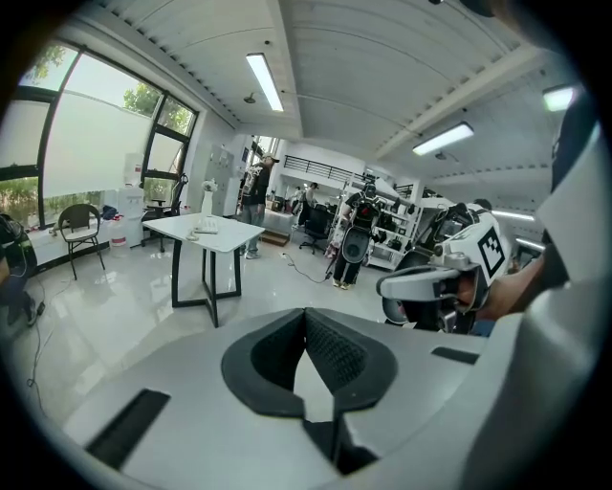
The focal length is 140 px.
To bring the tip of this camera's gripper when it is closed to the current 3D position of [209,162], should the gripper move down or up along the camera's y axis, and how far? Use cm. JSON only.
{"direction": "up", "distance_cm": 165.0}

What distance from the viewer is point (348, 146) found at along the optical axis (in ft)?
10.436

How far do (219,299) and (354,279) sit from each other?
188.5cm

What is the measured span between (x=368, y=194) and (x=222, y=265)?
2.177 metres

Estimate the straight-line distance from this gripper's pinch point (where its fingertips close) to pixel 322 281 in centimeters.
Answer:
218.7

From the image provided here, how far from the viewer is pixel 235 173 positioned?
4.092 m

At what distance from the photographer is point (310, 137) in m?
3.185

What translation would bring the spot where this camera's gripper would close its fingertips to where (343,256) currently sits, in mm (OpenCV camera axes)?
(514, 150, 1732)

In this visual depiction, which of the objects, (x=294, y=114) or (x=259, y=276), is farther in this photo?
(x=294, y=114)

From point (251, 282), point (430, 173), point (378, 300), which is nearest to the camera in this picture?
point (251, 282)

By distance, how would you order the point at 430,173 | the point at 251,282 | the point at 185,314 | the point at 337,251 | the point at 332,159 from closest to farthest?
the point at 185,314, the point at 251,282, the point at 337,251, the point at 430,173, the point at 332,159

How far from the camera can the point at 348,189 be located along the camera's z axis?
9.942ft

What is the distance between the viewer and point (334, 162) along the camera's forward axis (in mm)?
4717

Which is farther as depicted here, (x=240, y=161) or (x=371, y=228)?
(x=240, y=161)

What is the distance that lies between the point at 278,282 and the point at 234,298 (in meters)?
0.639

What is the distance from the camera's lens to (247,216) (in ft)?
6.776

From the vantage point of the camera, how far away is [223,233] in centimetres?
91.1

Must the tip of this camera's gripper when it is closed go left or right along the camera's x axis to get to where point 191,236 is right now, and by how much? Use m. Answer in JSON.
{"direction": "left", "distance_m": 0.629}

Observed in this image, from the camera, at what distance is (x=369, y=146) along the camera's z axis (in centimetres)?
301.8

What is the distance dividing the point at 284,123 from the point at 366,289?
4.085 m

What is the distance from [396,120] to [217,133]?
3.798 m

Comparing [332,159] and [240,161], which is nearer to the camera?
[240,161]

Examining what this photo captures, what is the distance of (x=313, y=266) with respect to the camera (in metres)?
2.659

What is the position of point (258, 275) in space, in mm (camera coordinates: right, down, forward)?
(-611, 456, 1871)

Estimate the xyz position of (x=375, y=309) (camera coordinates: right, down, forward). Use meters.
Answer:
(0.982, 0.939, 1.757)

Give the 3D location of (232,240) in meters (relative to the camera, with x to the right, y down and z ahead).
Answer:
(-0.435, -0.005, 0.830)

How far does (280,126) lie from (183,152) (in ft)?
7.922
